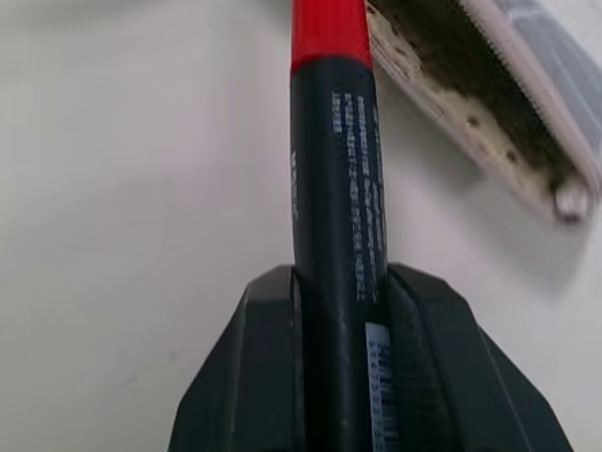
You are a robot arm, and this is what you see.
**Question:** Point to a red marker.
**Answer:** (333, 164)

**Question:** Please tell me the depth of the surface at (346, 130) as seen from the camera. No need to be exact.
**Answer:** 10 cm

